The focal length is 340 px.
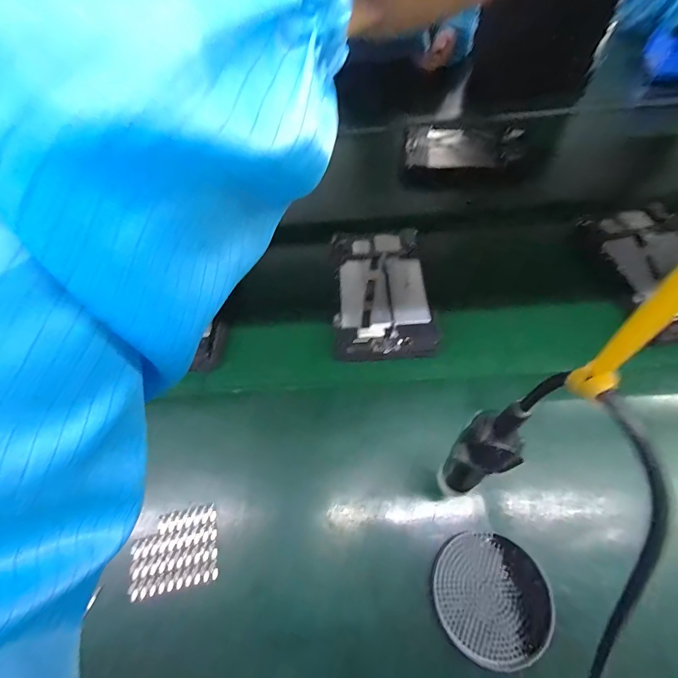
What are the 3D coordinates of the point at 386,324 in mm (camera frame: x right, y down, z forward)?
(72, -22, 496)

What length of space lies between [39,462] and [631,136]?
1156 mm

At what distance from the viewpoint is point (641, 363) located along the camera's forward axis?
45.7 centimetres

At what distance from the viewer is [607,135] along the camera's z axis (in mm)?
809

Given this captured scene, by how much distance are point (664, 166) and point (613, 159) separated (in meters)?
0.102

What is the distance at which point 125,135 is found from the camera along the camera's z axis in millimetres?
65

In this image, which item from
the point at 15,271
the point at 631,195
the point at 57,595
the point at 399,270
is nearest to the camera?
the point at 15,271

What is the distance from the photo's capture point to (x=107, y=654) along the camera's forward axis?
1.131ft

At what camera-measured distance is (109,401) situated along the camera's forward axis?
4.30 inches

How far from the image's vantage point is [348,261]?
0.562 metres

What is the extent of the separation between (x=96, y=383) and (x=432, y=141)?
30.89 inches

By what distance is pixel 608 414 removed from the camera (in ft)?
1.288

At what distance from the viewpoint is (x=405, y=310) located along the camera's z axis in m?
0.505

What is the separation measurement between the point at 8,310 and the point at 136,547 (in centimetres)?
43.8

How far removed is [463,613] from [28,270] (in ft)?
1.455

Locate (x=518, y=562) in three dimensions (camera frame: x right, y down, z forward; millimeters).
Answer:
(191, 235, 350)

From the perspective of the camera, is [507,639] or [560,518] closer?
[507,639]

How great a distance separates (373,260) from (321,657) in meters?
0.508

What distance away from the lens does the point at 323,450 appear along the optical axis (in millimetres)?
468

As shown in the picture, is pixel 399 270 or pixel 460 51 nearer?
pixel 399 270

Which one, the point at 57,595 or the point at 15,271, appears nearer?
the point at 15,271

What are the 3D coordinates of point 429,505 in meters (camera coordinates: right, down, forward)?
(0.109, 0.197, 0.398)

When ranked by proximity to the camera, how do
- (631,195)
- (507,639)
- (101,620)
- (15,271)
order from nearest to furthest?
(15,271) → (507,639) → (101,620) → (631,195)
